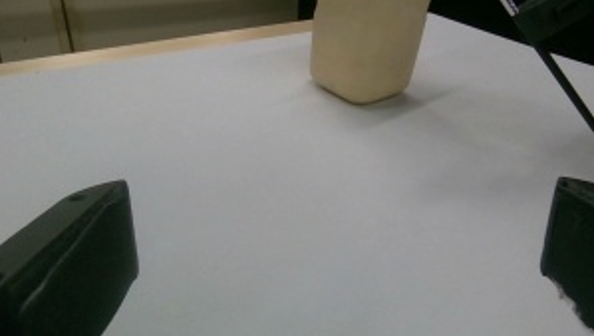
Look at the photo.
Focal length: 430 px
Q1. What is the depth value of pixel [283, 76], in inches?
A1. approximately 17.6 in

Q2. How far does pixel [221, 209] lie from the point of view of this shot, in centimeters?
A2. approximately 26.7 cm

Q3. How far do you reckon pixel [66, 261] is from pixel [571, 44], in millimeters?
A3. approximately 1132 mm

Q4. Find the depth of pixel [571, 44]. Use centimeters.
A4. approximately 95.0 cm

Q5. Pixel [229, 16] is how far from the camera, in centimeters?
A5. approximately 172.0 cm

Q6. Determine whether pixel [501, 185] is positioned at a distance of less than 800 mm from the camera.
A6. yes

